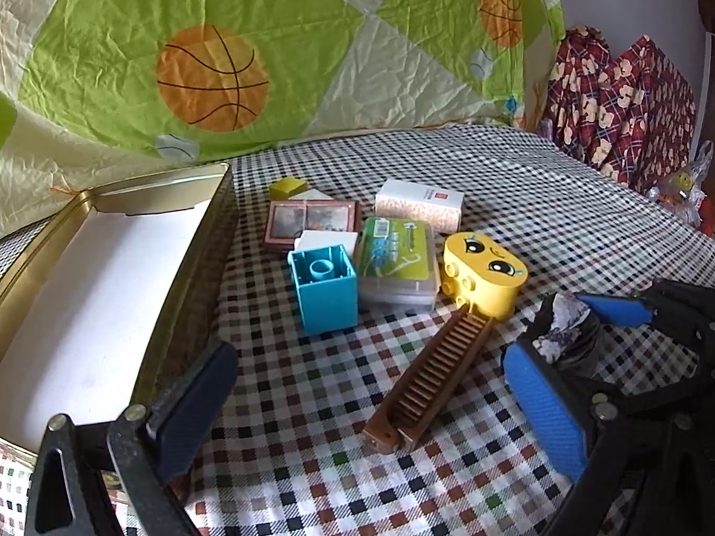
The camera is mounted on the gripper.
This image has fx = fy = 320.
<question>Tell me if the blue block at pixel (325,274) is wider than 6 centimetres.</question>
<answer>No.</answer>
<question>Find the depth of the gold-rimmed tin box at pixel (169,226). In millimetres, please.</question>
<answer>274 millimetres.</answer>
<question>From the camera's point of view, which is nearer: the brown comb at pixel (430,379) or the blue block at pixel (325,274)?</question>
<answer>The brown comb.</answer>
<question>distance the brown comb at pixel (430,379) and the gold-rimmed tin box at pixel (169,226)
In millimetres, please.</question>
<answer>274 millimetres.</answer>
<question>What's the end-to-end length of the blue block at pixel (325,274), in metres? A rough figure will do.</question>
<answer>0.05 metres.</answer>
